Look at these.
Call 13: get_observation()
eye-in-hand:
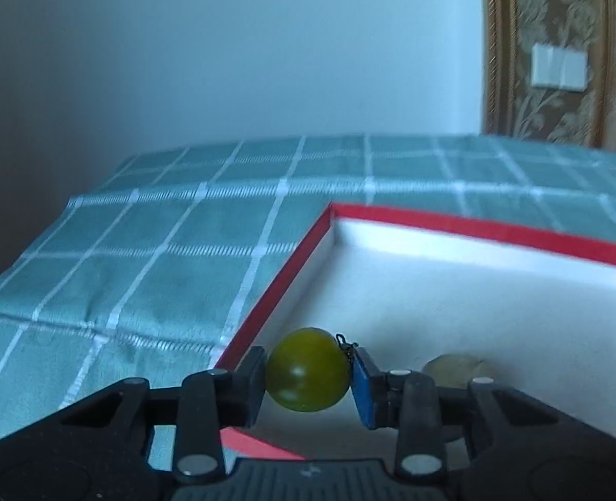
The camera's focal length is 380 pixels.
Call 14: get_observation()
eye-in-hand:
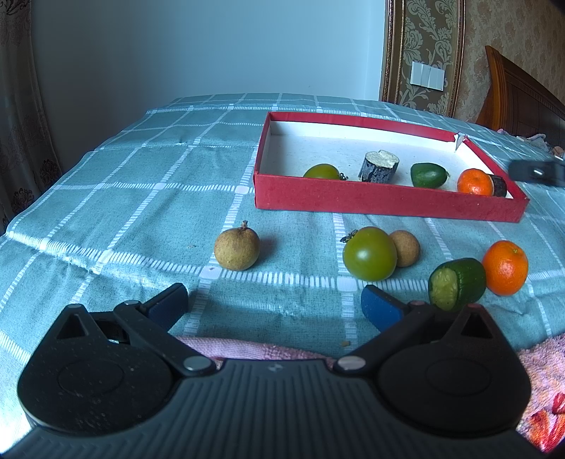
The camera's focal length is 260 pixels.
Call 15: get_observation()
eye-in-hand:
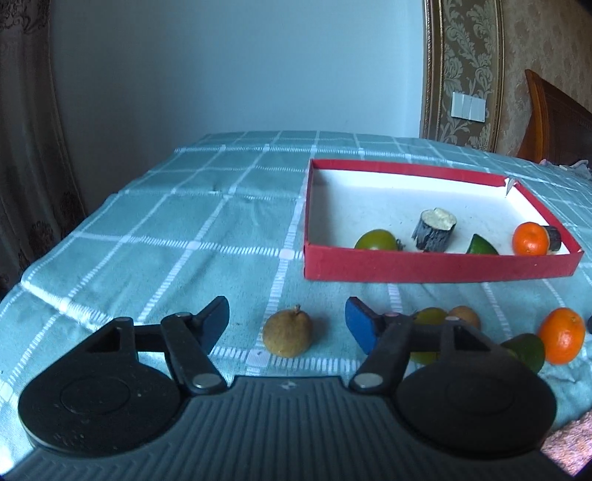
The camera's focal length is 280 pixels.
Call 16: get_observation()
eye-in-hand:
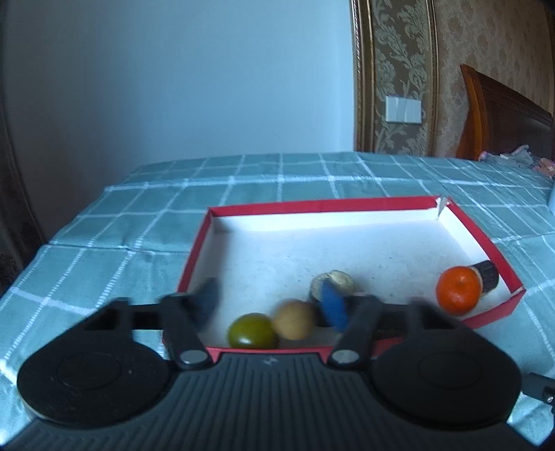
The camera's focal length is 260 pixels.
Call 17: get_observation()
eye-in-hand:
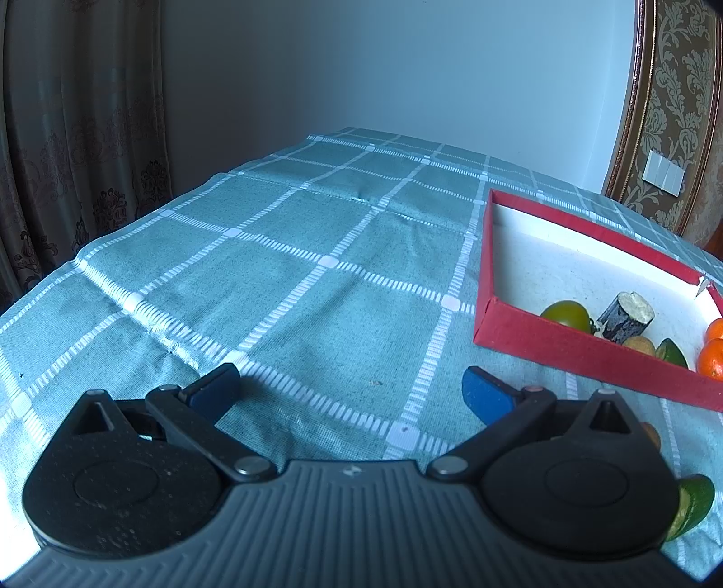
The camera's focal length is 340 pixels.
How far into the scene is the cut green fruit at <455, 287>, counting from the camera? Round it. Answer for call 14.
The depth is 5 inches.

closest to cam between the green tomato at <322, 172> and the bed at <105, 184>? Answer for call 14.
The green tomato is closer to the camera.

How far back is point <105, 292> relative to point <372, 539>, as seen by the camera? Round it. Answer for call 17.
Point <105, 292> is farther by 6 inches.

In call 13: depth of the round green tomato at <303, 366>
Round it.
About 5 inches.

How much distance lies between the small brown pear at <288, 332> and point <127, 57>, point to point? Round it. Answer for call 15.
About 36 inches.

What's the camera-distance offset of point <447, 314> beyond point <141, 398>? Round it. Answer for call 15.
4 inches.

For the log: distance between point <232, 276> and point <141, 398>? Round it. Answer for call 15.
I get 7 inches.

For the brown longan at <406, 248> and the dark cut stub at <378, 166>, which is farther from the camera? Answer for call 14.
The dark cut stub, by depth.

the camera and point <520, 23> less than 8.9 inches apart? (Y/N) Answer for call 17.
N

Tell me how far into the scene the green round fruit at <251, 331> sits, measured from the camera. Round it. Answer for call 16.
Depth: 6 inches.

